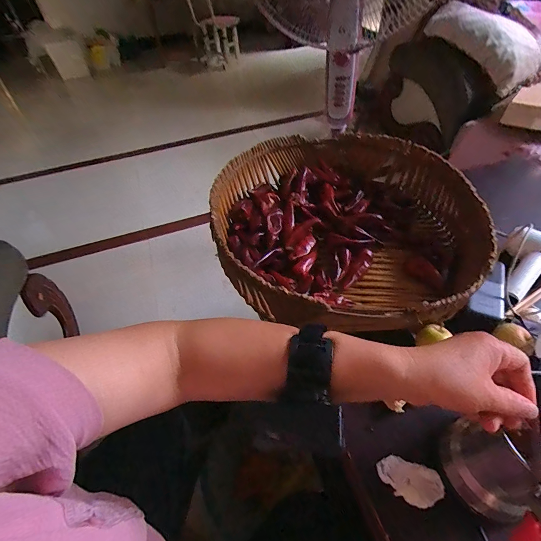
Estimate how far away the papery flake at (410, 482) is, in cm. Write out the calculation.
Endpoints: (376, 465), (444, 495)
Physical size ≈ 9.1 cm
Apparent size = √((444 - 376)² + (495 - 465)²) = 74 px
Focal length ≈ 310 px
Distance = focal length × physical size / apparent size = 310 × 9.1 / 74 = 38.1 cm
